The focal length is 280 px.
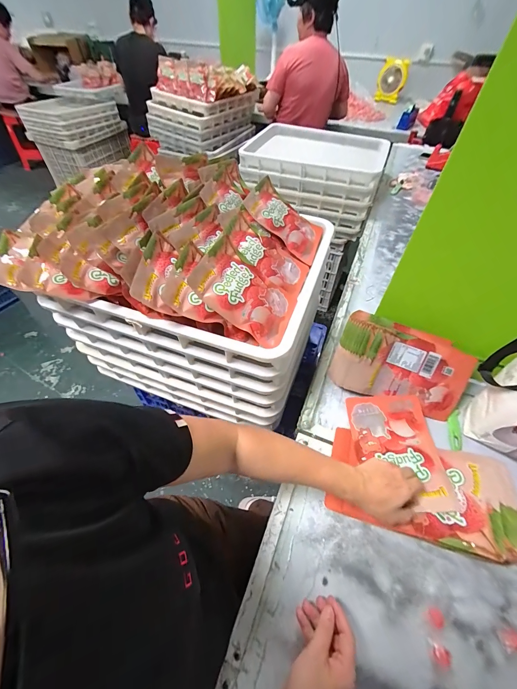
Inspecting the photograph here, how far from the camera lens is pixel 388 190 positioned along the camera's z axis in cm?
130.3

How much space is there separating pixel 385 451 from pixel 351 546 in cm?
18.1

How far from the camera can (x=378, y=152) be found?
51.21 inches

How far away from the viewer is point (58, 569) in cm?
17.8

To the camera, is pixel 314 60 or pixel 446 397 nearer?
pixel 446 397

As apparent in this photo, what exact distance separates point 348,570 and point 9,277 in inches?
31.90

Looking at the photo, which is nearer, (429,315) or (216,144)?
(429,315)

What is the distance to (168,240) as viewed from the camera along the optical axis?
1.762 feet

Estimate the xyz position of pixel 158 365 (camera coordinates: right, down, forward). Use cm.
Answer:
(-25.1, 5.3, 69.3)

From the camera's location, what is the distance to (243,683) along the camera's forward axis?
0.38m

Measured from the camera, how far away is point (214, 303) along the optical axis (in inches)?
19.88

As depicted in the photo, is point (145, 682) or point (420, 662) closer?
point (145, 682)

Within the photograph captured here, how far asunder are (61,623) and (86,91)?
2926 mm

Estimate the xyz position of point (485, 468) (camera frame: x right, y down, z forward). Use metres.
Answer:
(0.410, 0.223, 0.498)

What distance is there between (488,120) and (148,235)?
551 millimetres

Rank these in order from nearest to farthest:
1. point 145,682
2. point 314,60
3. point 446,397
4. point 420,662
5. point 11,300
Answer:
1. point 145,682
2. point 420,662
3. point 446,397
4. point 314,60
5. point 11,300

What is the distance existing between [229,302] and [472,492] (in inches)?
21.45

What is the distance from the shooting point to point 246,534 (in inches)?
19.50

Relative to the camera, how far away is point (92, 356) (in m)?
0.78

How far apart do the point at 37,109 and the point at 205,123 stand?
1.19 metres

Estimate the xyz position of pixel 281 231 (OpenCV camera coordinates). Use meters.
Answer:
(0.056, -0.275, 0.671)

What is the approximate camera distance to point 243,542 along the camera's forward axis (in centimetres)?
47.8

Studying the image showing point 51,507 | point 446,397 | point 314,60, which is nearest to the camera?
point 51,507
